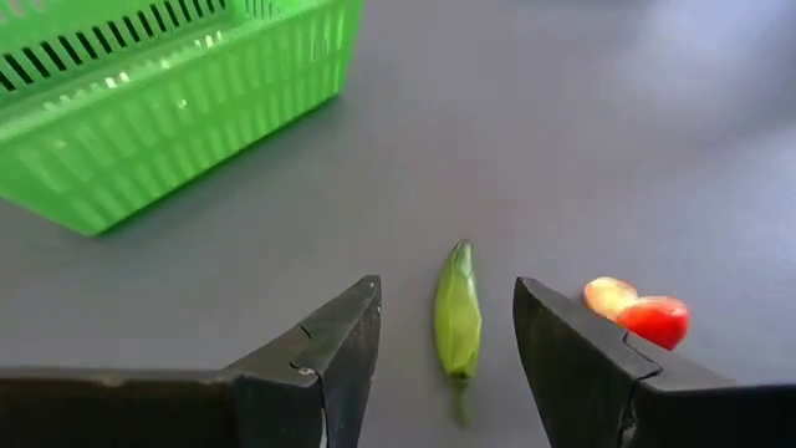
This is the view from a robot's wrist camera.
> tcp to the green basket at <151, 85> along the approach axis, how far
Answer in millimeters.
Projected onto the approach axis, the distance from the fingertips to the green basket at <151, 85> comes to 25 mm.
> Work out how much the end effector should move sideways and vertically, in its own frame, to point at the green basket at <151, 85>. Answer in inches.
Aligning the claw with the green basket at <151, 85> in the tool frame takes 3.2 in left and 2.2 in up.
